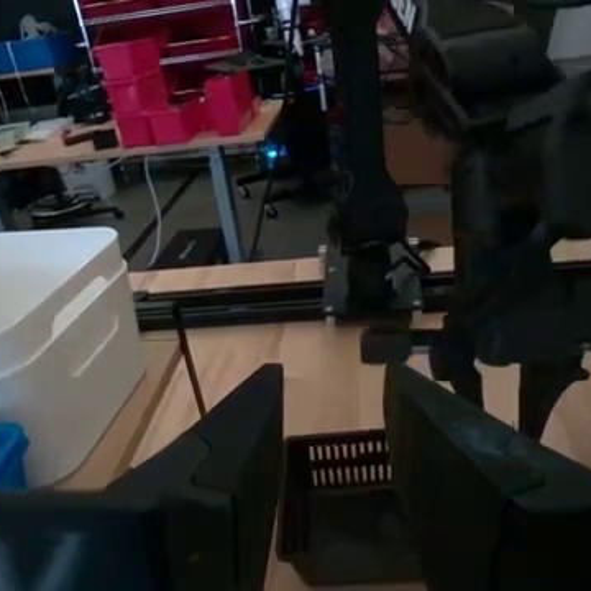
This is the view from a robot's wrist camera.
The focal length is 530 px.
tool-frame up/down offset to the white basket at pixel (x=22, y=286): 6.8 centimeters down
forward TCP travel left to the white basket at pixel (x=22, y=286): 27.3 centimeters
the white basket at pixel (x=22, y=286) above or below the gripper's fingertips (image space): above
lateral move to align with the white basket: 21.2 centimeters to the left
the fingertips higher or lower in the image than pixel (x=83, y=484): higher
